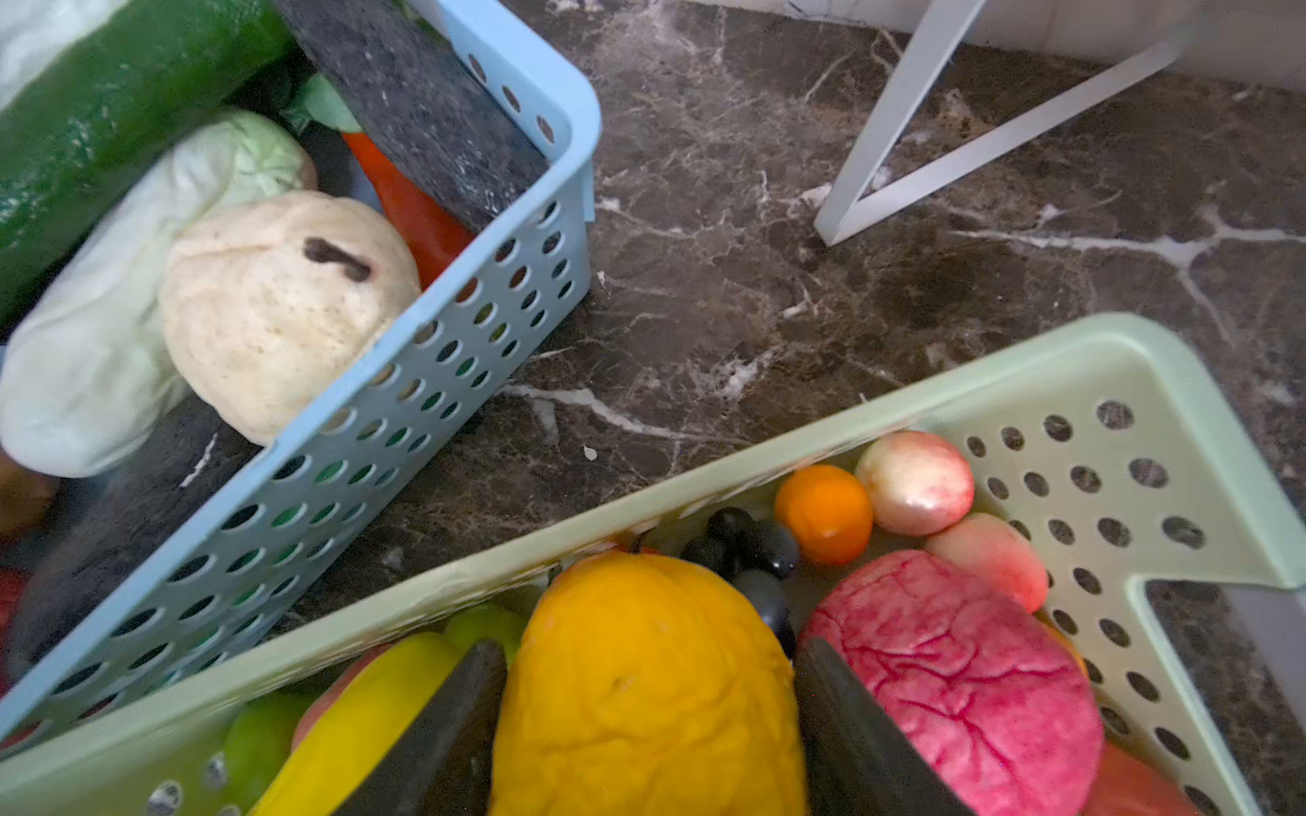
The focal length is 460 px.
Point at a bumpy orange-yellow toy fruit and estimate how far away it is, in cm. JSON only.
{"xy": [650, 706], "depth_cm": 7.1}
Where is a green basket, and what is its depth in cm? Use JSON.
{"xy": [1095, 429], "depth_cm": 12.2}
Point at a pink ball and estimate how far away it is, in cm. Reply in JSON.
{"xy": [913, 471], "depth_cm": 14.9}
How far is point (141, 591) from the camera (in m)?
0.093
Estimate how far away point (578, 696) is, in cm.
7.3
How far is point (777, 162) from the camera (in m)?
0.212
